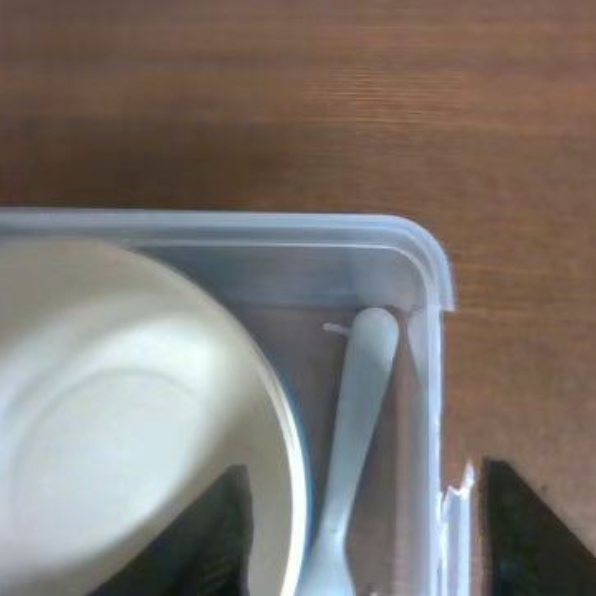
Q: In image terms, is the container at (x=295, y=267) left of the end effector?
A: yes
Q: Within 0.9 inches, is the end effector aimed at the white spoon?
A: no
Q: How far is the container in front of your fingers, counting only the gripper's forward direction in inches? Roughly is fine.
A: 5 inches
Q: Please tell me the depth of the white spoon as seen from the camera. (Unit: inches) Roughly is fine.
A: 10 inches
